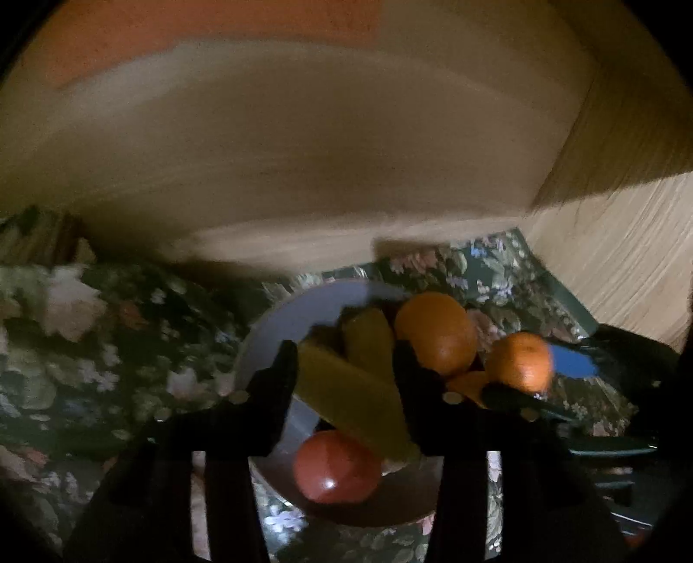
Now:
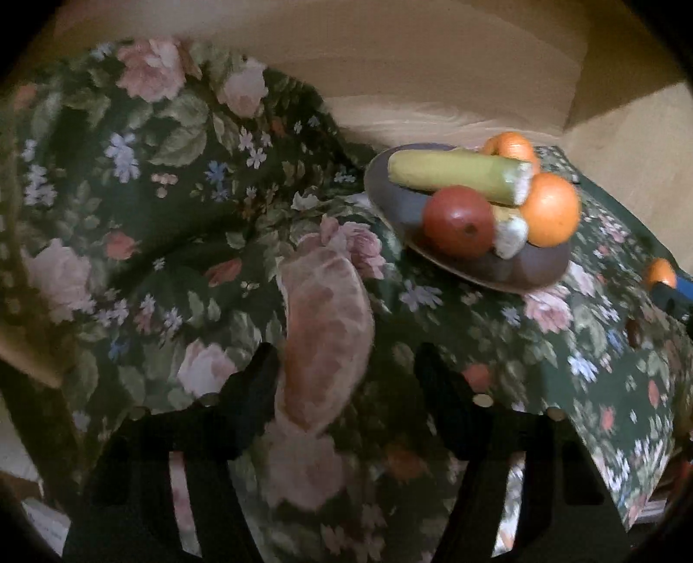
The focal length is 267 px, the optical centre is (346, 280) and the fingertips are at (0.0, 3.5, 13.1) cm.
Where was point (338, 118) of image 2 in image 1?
[218, 253]
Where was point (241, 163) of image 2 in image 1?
[94, 392]
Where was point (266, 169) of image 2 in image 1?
[123, 382]
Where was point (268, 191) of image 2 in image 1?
[135, 395]
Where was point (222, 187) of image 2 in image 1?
[87, 414]
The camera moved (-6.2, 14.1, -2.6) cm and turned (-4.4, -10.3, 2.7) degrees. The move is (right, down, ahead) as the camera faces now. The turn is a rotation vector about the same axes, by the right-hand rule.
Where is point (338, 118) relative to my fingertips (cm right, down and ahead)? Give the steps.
Match in image 1: (218, 253)
Lens distortion: too large to triangulate
Estimated depth ≈ 25.5 cm
Right of the camera ≈ -0.9 cm
Down from the camera ≈ -17.8 cm
From the fingertips = (right, down, depth) - fingertips = (-0.9, -17.8, 25.5) - (0.0, 3.5, 13.1) = (-0.9, -21.3, 12.4) cm
Is that point where the fingertips would close? no
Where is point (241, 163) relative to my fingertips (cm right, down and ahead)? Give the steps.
Match in image 1: (94, 392)
Lens distortion: too large to triangulate
Estimated depth ≈ 14.9 cm
Right of the camera ≈ -6.7 cm
Down from the camera ≈ -7.4 cm
From the fingertips = (right, down, depth) - fingertips = (-6.7, -7.4, 14.9) - (0.0, 3.5, 13.1) = (-6.7, -10.9, 1.8) cm
Is that point where the fingertips would close? no
